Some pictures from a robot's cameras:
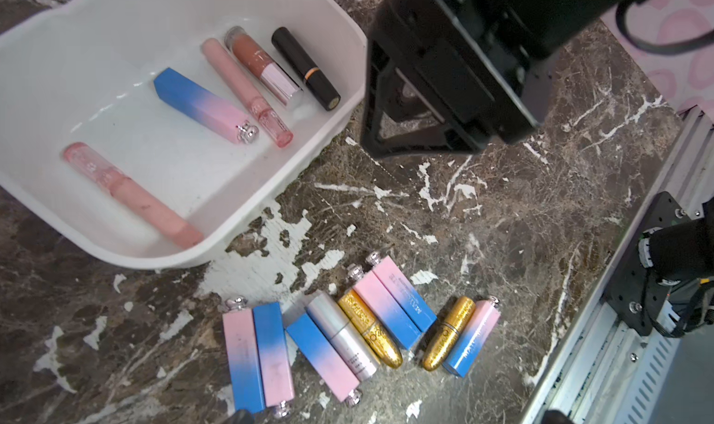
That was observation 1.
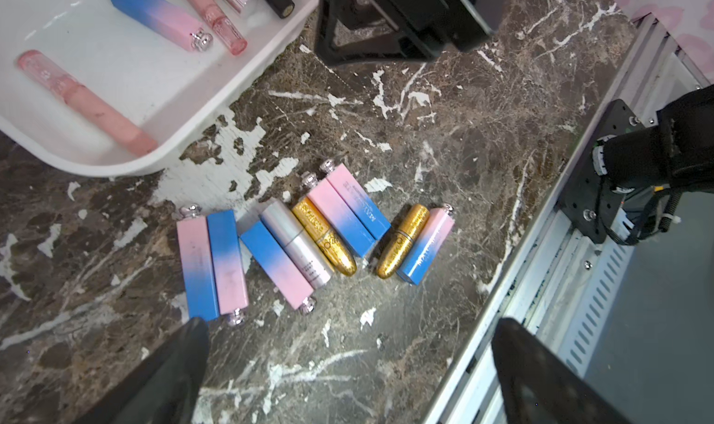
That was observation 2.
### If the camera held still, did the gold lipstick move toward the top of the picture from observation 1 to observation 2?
yes

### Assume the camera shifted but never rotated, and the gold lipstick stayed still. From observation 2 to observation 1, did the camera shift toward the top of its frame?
yes

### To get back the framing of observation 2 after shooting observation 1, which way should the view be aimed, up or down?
down

